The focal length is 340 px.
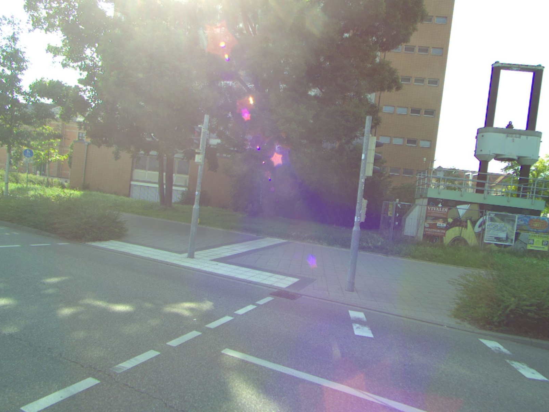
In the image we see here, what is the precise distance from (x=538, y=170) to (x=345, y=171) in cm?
3075

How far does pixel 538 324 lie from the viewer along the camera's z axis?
5257 mm

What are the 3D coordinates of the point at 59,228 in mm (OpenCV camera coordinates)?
(-5869, 582, 9348)

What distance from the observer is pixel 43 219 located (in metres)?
9.58

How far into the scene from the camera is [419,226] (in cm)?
1584

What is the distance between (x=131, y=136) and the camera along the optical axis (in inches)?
744

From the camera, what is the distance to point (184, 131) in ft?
51.3

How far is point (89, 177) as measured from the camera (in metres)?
33.2

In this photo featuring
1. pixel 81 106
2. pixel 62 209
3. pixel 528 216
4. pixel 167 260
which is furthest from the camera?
pixel 81 106

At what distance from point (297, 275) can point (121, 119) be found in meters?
15.5

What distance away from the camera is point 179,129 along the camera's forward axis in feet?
52.4

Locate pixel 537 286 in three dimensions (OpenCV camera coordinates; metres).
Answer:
(4.50, 1.33, 5.69)

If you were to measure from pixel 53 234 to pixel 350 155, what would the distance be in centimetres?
1268

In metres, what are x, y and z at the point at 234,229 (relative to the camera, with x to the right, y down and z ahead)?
(-1.74, 1.01, 14.91)

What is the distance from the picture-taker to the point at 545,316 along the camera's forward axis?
5025 millimetres

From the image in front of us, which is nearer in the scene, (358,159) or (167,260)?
(167,260)

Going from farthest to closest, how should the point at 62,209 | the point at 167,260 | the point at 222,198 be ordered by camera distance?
the point at 222,198
the point at 62,209
the point at 167,260

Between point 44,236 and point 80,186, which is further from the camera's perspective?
point 80,186

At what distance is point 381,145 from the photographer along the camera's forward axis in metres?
7.04

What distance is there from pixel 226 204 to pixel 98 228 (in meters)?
20.8

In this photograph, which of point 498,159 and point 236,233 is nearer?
point 236,233

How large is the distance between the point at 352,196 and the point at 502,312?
57.4 feet

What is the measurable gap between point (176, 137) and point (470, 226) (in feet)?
44.4
